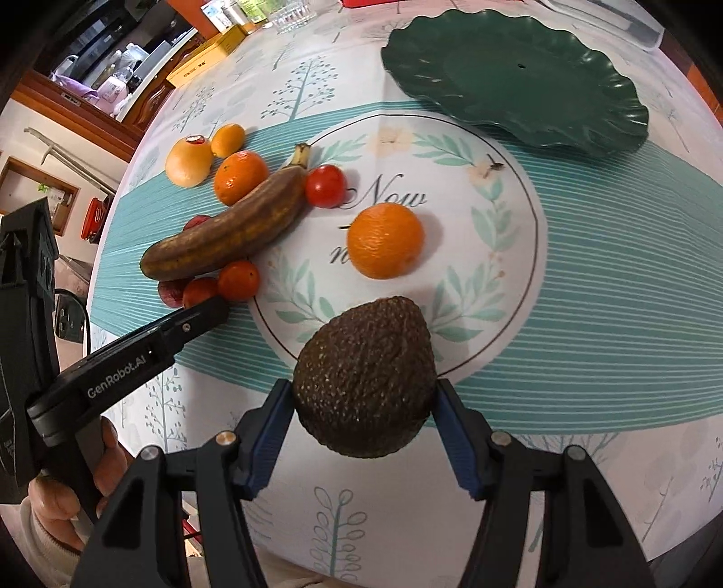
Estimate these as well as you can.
From the camera, how far is point 218,254? 0.155 m
Need depth of point 517,430 from the camera. 0.121 m
Let me know the depth of point 129,281. 0.252 m
